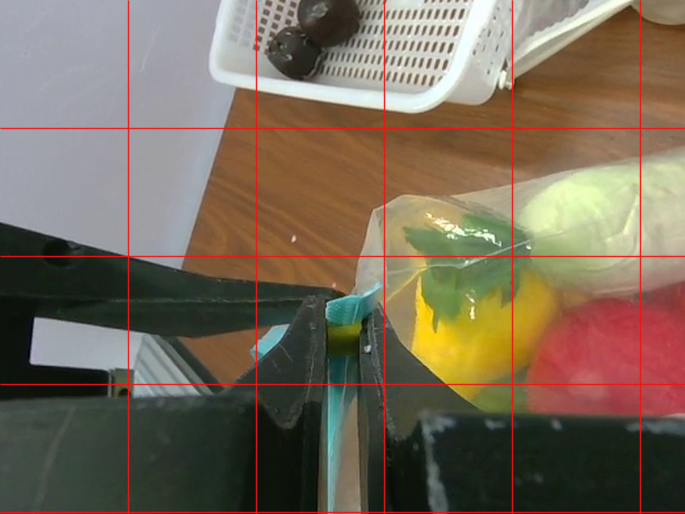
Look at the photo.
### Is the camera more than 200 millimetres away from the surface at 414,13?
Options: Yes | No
Yes

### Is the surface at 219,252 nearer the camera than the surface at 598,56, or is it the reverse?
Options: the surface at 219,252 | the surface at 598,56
the surface at 598,56

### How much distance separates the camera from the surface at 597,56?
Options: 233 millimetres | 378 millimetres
378 millimetres

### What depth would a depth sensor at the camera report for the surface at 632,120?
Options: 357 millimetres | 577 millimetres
357 millimetres

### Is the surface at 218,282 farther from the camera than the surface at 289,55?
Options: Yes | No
No

